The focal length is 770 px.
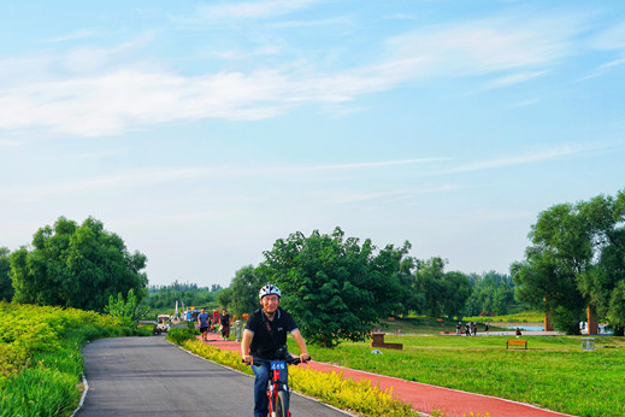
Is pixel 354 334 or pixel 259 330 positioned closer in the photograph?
pixel 259 330

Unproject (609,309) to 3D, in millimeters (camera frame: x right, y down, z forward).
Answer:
(24044, 8140, 63744)

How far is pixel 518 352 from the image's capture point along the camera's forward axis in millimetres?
38126

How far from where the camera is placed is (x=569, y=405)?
14.9 m

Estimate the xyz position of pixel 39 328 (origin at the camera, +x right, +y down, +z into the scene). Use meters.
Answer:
(-9.18, 4.03, 25.74)

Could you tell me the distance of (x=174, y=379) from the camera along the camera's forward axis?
69.8 feet

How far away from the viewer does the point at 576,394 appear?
17.5 metres

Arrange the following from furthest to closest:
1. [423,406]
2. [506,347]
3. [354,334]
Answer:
1. [506,347]
2. [354,334]
3. [423,406]

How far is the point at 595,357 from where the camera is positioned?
1353 inches

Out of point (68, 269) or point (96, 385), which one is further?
point (68, 269)

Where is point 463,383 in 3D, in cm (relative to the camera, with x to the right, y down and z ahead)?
(367, 428, 1914)

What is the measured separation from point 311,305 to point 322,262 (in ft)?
5.69

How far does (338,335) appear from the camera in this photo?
30573 mm

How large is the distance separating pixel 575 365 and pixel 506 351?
11068mm

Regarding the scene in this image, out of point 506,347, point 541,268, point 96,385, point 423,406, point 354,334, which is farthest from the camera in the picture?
point 541,268

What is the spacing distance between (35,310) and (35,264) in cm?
2676

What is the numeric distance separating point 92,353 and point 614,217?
174 ft

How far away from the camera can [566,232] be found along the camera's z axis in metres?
70.2

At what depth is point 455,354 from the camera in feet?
113

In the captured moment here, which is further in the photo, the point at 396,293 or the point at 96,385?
the point at 396,293

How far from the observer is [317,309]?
29931 mm

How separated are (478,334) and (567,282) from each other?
9.83 m

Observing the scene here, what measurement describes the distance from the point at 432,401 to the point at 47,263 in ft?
218
